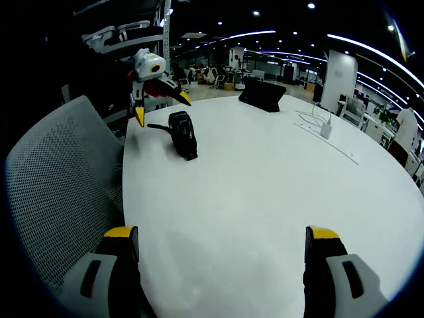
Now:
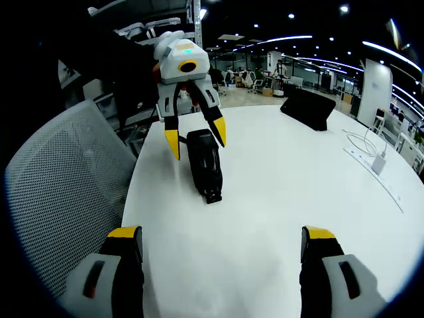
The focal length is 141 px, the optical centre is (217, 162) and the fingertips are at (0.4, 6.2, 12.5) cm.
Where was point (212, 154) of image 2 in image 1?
[189, 127]
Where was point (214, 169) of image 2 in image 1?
[191, 137]
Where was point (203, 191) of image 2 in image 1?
[184, 155]
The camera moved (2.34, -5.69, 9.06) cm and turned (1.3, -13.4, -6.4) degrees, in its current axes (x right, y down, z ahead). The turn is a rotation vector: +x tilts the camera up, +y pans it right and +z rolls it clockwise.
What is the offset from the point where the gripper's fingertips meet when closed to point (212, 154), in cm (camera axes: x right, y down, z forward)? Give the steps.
In image 1: (189, 127)
Lens distortion: too large to triangulate
Depth by eye ≈ 19.7 cm
Right of the camera = (x − centre x) × depth / focal length = (212 − 217) × 19.7 / 141 = -0.7 cm
Down from the camera = (y − centre y) × depth / focal length = (154 − 162) × 19.7 / 141 = -1.1 cm
Offset = (right, down, depth) − fingertips = (-0.7, -1.1, 19.7) − (0.4, 6.2, 12.5) = (-1.1, -7.3, 7.2) cm
Between the fingers? no
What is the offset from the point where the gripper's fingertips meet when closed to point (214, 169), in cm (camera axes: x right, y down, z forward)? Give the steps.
In image 1: (191, 137)
Lens distortion: small
Corrected for the turn = (191, 137) rotated by (-1.3, 13.4, 6.4) degrees = (227, 140)
Parallax in y = 140 − 169 = -29 px
Pixels from centre = 140 − 162 = -22 px
Depth = (focal length × move down − pixels from centre × move ahead) / parallax = (141 × (-5.69) − (-22) × 9.06) / (-29) = (-802.29 − (-199.32)) / (-29) = -602.97 / (-29) = 20.8 cm
Right of the camera = (x − centre x) × depth / focal length = (214 − 217) × 20.8 / 141 = -0.4 cm
Down from the camera = (y − centre y) × depth / focal length = (169 − 162) × 20.8 / 141 = 1.0 cm
Offset = (right, down, depth) − fingertips = (-0.4, 1.0, 20.8) − (0.4, 6.2, 12.5) = (-0.8, -5.2, 8.3) cm
Between the fingers? no
